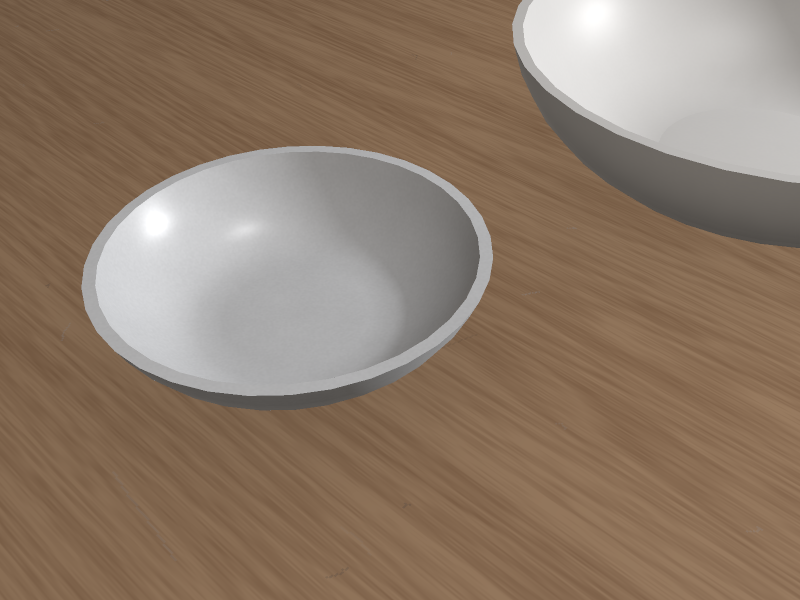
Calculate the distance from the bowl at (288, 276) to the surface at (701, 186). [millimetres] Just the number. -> 103
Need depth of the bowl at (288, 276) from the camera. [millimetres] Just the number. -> 248
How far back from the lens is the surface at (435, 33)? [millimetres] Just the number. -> 367
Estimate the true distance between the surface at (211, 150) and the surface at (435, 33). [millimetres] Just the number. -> 110
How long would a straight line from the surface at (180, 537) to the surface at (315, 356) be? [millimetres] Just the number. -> 53
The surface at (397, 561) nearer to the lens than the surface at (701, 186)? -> yes
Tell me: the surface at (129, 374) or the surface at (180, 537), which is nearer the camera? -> surface at (180, 537)
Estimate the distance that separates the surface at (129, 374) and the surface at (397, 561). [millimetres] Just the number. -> 83
